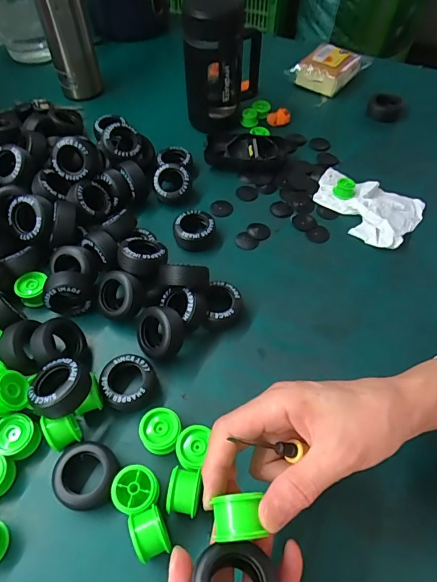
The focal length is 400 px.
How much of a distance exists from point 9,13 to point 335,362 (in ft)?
2.444

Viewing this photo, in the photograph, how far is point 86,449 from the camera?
0.319 m

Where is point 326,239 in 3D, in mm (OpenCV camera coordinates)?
(128, -61, 476)

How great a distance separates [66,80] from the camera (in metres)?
0.607

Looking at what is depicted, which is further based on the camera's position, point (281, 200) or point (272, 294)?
point (281, 200)

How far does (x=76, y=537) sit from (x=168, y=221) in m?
0.337

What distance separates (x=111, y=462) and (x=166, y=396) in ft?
0.245

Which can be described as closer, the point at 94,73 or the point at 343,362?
the point at 343,362

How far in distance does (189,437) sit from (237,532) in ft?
0.390

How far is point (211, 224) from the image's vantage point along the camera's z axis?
46.2 cm

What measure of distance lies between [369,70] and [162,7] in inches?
14.52

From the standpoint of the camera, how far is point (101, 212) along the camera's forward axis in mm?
465

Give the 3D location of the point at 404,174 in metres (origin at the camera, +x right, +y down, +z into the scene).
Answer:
(0.242, -0.152, 0.527)

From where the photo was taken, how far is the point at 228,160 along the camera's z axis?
520 mm

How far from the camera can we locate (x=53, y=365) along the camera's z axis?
0.333 meters

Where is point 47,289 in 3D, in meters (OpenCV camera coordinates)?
(-0.167, -0.002, 0.387)

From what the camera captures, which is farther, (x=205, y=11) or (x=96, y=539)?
(x=205, y=11)

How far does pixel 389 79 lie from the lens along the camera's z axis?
649 millimetres

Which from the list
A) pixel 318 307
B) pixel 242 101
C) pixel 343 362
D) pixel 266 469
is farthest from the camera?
pixel 242 101

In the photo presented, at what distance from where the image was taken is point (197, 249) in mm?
463

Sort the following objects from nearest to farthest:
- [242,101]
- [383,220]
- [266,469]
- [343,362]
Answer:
[266,469], [343,362], [383,220], [242,101]

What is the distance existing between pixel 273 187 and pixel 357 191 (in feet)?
0.347

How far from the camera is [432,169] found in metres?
0.537
